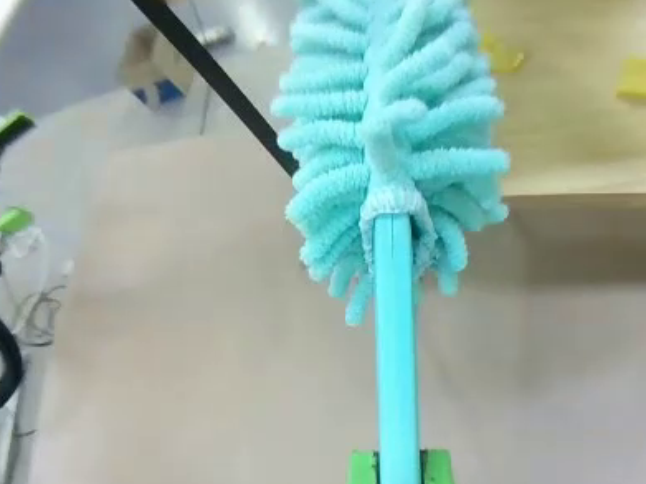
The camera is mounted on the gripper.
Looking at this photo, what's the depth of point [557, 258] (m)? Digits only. 0.445
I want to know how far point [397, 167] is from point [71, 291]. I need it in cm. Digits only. 60.9
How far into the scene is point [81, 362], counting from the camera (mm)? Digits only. 605
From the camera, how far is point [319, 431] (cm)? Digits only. 46.5
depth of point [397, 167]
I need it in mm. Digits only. 142
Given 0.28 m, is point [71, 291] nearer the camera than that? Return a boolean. false
